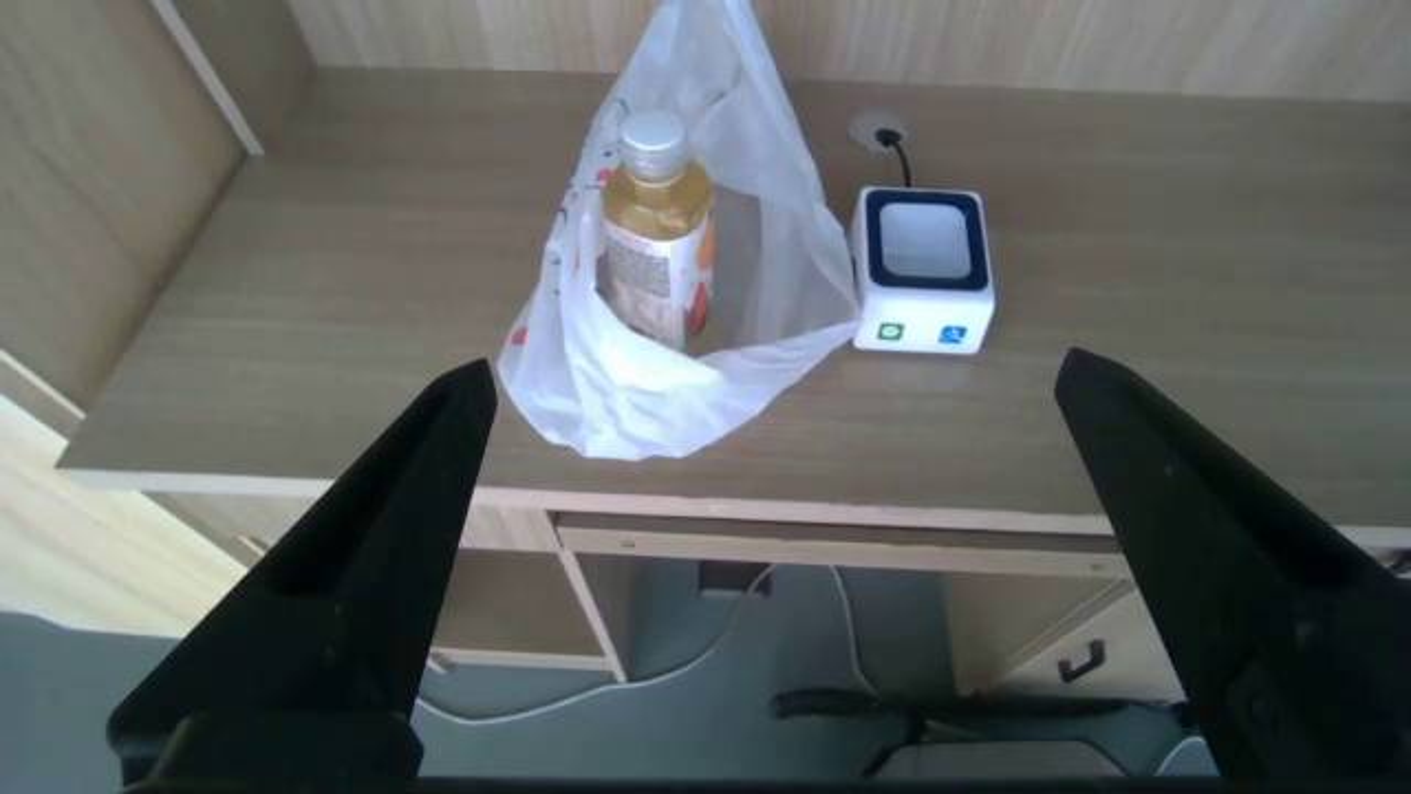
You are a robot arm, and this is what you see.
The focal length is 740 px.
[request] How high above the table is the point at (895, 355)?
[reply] About 0.00m
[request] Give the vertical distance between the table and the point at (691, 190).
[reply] About 0.14m
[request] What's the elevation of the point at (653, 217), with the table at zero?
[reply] About 0.13m
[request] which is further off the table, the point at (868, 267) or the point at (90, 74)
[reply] The point at (90, 74)
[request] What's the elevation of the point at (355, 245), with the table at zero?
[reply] About 0.00m
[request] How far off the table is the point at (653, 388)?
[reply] About 0.08m
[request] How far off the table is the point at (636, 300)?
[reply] About 0.06m
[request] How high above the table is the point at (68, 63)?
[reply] About 0.14m
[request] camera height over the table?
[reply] About 0.41m
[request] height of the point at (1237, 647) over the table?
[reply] About 0.32m
